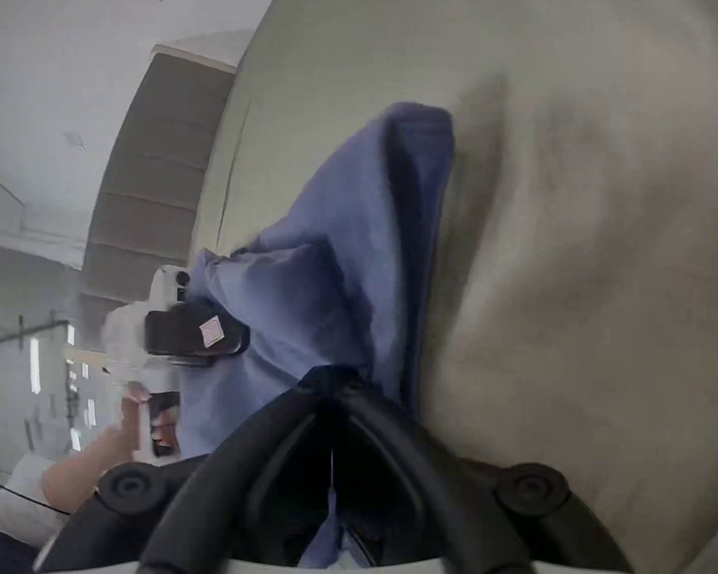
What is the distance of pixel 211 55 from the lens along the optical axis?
795mm

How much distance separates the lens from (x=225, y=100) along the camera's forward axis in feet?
2.808

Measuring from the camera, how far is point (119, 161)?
25.49 inches

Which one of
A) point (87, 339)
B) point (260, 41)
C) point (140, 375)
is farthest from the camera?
point (87, 339)

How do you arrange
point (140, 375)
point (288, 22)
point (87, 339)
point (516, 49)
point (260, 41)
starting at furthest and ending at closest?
1. point (87, 339)
2. point (260, 41)
3. point (288, 22)
4. point (140, 375)
5. point (516, 49)

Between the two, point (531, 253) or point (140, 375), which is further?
point (140, 375)

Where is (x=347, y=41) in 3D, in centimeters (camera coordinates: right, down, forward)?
(-0.4, -16.3, 14.6)

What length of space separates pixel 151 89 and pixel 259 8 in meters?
0.489

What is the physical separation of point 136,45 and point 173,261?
0.954 m

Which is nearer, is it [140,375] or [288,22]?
[140,375]

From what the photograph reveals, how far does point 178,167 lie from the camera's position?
0.774 m

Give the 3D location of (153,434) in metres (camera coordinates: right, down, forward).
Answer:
(-0.206, 0.163, 0.227)

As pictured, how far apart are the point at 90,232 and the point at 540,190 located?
3.366 ft

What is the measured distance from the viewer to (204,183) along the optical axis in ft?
2.570

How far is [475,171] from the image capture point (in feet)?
0.258

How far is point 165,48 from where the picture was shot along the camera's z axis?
685mm

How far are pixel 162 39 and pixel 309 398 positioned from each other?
1352 mm

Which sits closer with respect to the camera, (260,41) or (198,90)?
(260,41)

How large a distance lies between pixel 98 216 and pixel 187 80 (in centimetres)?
61.2

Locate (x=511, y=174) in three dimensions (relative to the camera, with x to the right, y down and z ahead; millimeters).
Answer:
(43, -30, 69)

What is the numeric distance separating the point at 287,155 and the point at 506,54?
17.2cm

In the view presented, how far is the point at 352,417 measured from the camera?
0.079 metres

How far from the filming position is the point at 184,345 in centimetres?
18.8
